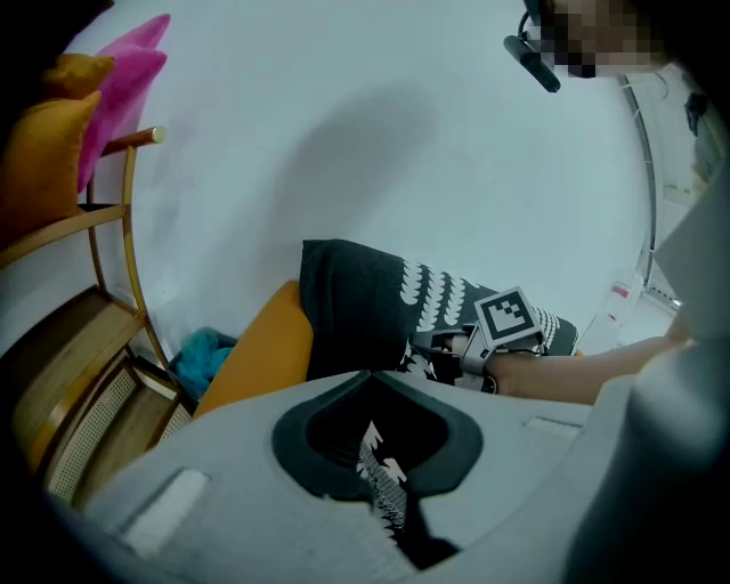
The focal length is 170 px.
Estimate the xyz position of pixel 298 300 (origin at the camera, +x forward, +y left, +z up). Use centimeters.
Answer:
(30.3, 12.6, -2.0)

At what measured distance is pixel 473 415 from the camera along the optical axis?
5.4 cm

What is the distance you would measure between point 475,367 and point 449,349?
0.160ft

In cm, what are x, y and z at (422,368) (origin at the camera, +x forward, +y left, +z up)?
(26.3, -9.2, -13.2)

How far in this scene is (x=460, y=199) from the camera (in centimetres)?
35.0

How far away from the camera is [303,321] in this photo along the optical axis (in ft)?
0.90

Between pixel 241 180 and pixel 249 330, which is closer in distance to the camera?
pixel 249 330

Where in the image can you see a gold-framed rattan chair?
(81, 342)

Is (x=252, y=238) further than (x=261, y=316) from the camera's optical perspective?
Yes

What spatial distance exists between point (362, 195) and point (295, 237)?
0.17 metres

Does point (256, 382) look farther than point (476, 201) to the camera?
No

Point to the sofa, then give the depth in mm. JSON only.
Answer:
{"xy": [258, 349], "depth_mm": 189}

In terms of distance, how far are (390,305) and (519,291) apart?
230 millimetres

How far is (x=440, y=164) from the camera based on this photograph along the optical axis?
1.035 feet

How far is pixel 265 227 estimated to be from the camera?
0.33 m

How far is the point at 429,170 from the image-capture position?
0.32 metres

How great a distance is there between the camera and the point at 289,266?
14.69 inches

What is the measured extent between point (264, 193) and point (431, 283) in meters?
0.41

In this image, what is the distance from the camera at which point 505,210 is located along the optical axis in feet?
1.20
